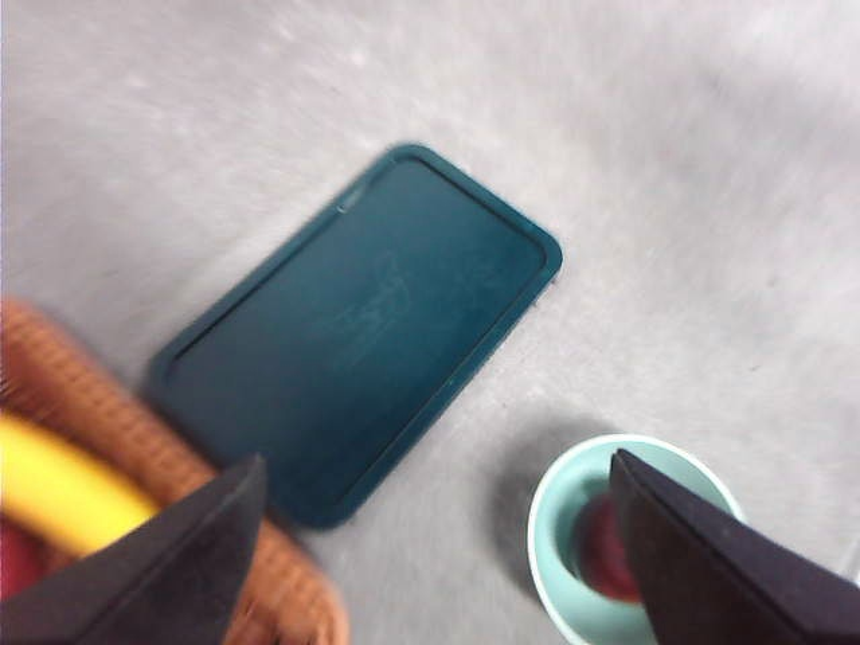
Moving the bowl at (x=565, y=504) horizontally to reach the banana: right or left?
Left
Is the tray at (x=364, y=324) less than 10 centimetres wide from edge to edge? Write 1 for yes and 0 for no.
0
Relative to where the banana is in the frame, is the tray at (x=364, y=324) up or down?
Up
